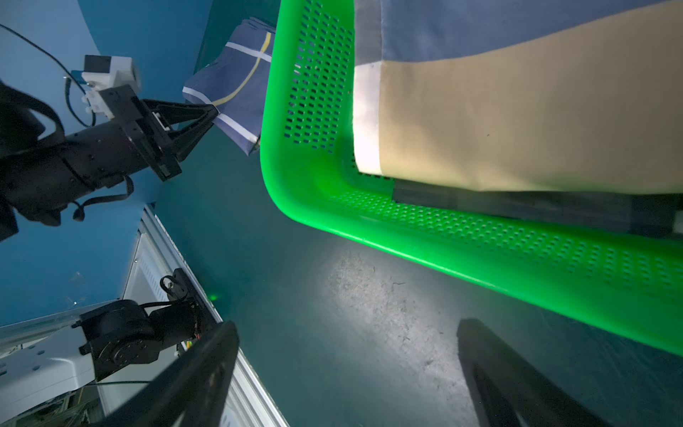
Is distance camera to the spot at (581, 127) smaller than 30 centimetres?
Yes.
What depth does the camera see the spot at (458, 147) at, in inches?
7.1
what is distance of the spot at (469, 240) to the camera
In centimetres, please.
16.2
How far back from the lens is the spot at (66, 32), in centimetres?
37.7
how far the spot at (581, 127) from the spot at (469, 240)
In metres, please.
0.089
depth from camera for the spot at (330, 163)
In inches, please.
10.9
